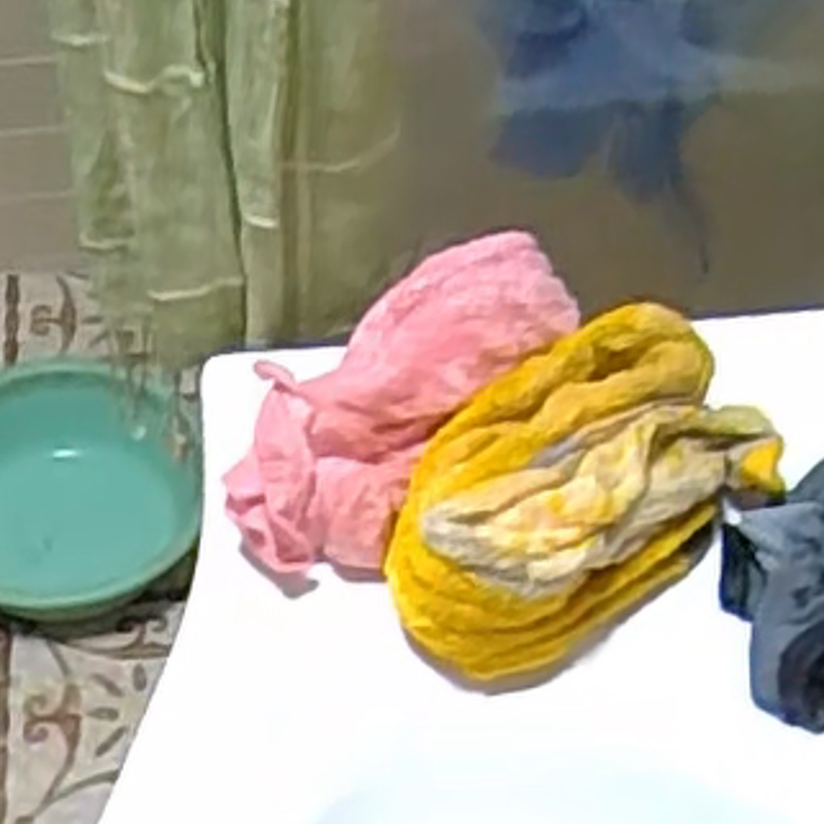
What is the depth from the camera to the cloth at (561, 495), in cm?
62.4
